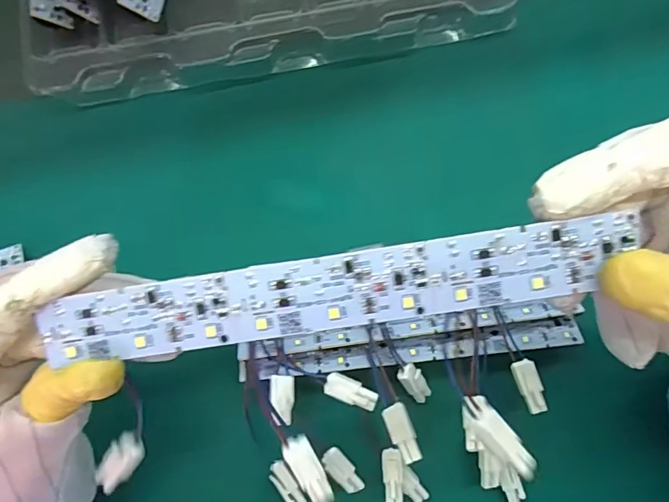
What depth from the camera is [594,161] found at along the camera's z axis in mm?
141

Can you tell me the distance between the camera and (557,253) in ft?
0.49

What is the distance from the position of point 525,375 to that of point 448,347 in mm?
42

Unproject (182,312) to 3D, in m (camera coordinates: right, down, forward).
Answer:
(-0.049, 0.020, 0.155)

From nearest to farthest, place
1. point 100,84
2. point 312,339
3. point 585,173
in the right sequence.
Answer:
1. point 585,173
2. point 312,339
3. point 100,84

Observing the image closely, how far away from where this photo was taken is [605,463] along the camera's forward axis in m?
0.27

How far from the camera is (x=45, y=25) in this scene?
1.017ft

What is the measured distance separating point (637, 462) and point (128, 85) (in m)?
0.37

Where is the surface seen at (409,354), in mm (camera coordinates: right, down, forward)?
(42, 58, 269)

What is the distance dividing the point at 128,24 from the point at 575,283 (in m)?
0.31

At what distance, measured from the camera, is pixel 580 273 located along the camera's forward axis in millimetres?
150

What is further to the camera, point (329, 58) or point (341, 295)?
point (329, 58)

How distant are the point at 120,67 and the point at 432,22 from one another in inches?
7.80

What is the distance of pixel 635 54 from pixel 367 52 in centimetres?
18.5

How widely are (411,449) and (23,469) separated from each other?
155 mm

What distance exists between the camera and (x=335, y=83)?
31.9 centimetres

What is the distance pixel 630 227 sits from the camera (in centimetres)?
14.7

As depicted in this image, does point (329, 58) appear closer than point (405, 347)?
No

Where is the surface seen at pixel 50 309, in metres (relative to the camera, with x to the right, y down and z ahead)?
(-0.091, 0.019, 0.155)

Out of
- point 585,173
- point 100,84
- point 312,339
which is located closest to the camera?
point 585,173

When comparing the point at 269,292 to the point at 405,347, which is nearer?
the point at 269,292

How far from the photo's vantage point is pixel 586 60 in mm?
325

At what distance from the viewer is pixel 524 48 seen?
0.32 meters
